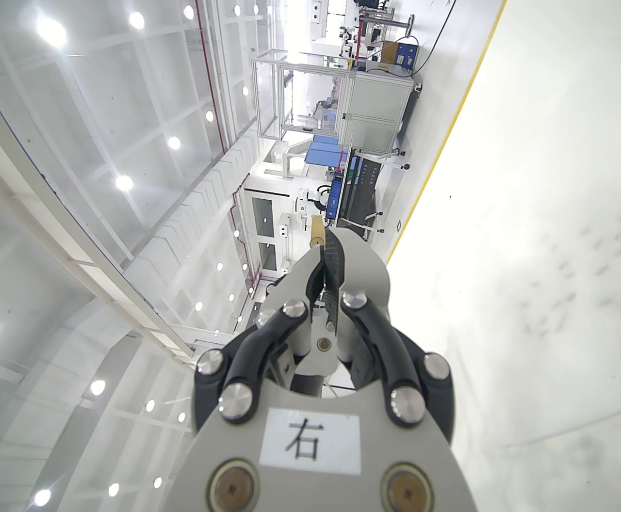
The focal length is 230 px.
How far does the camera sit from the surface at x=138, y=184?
~11.3 feet
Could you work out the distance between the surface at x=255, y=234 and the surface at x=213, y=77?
~12.8 feet
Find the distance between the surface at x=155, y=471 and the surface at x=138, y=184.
~17.7 feet
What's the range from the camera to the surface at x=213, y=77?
~14.4 feet
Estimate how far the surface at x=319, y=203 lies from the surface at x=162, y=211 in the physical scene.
~9.3 feet
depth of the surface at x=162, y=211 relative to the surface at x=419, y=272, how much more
~11.9 feet
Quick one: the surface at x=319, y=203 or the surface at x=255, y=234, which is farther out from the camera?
The surface at x=255, y=234
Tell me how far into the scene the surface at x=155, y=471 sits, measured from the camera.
~13.1 feet
